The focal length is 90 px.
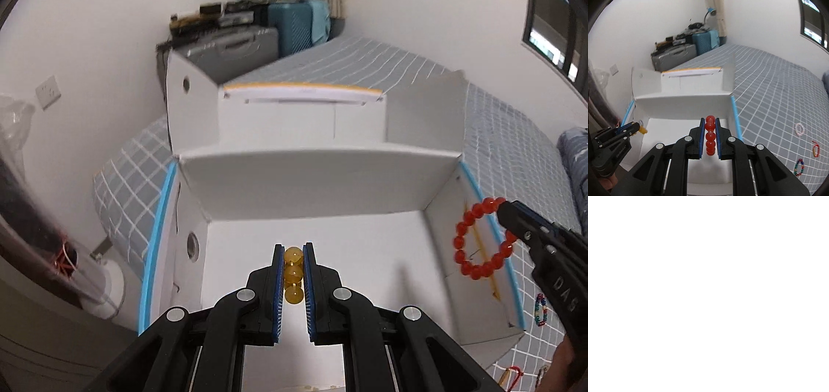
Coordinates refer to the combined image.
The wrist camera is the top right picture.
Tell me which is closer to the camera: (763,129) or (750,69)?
(763,129)

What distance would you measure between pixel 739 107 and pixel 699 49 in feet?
2.71

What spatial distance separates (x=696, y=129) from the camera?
9.6cm

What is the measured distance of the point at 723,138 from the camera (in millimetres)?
84

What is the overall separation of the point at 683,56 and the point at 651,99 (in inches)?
27.75

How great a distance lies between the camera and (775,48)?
0.76m

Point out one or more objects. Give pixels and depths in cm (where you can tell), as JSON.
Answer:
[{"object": "white bracelet", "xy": [799, 129]}, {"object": "red bead bracelet", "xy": [710, 135]}, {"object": "bed", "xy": [776, 84], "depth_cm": 50.8}, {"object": "red cord bracelet", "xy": [815, 149]}]

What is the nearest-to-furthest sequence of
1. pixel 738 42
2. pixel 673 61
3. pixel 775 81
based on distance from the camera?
pixel 775 81
pixel 673 61
pixel 738 42

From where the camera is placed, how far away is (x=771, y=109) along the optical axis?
1.163ft

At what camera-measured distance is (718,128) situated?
0.10 meters

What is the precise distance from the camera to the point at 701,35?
832 mm

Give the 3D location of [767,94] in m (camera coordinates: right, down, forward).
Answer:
(0.302, -0.018, 0.432)

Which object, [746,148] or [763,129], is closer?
[746,148]

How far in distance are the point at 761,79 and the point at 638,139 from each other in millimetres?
734

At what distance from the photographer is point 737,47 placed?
0.97 meters

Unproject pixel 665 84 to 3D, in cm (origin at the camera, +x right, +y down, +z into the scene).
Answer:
(-25.1, -7.4, 46.5)

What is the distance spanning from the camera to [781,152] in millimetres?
205

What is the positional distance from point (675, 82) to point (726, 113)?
1.047 ft
